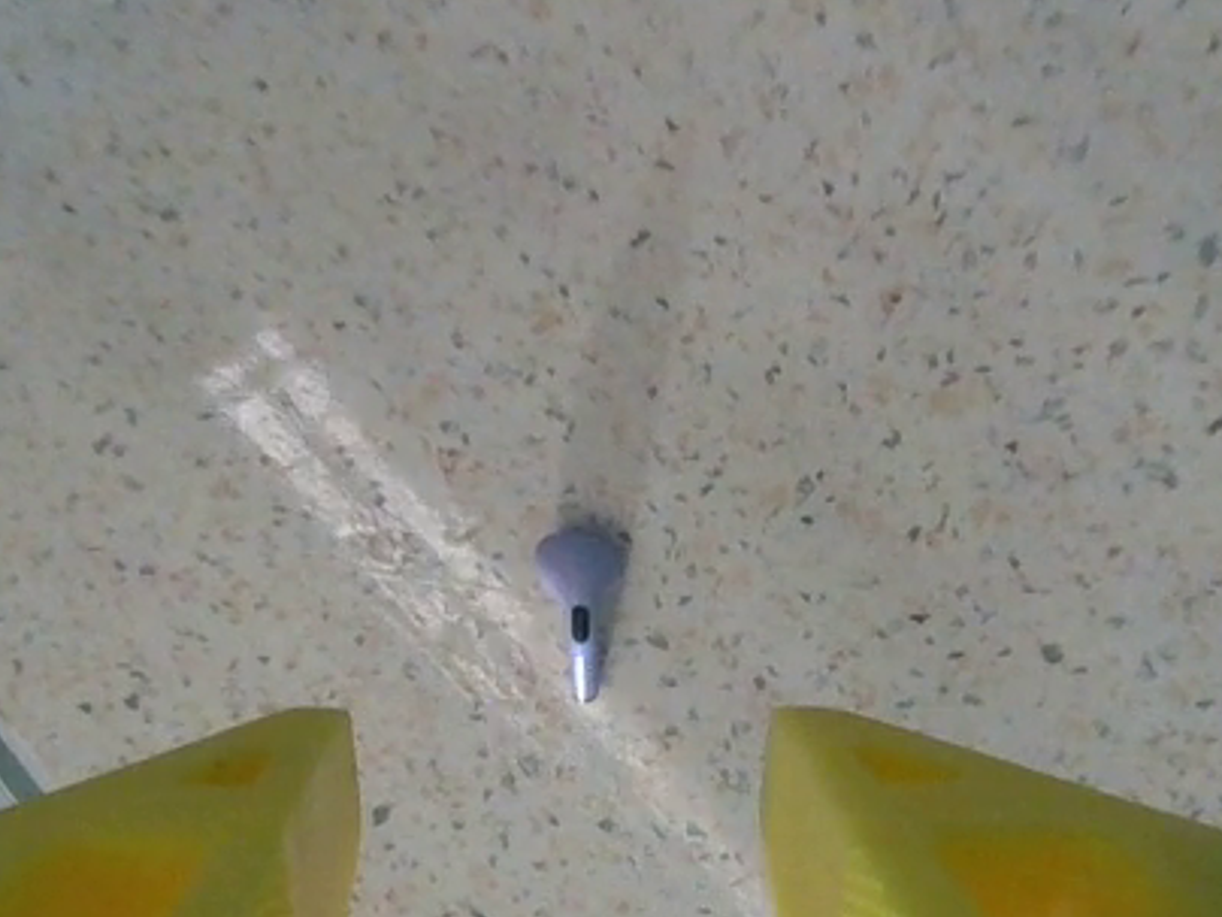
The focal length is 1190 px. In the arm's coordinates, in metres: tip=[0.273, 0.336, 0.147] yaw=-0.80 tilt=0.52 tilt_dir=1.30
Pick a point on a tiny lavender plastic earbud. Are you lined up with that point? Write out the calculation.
Tiny lavender plastic earbud: at (579, 579)
Spot straight below the gripper: (751, 495)
Gap right in the image: about -0.030 m
Gap up in the image: about -0.015 m
Image right, in the arm's axes = (cos(yaw), sin(yaw)) = (cos(-0.80), sin(-0.80)) = (0.697, -0.717)
Image up, in the arm's axes = (-sin(yaw), cos(yaw)) = (0.717, 0.697)
Move = gap right * image right + gap up * image up = -0.030 * (0.697, -0.717) + (-0.015) * (0.717, 0.697) = (-0.032, 0.011) m
Target = tip + move = (0.273, 0.336) + (-0.032, 0.011) = (0.241, 0.347) m
Distance to move = sqrt((-0.032)^2 + 0.011^2) = 0.034 m
Lined up (within 0.02 m)? 0.034 >= 0.02, so no
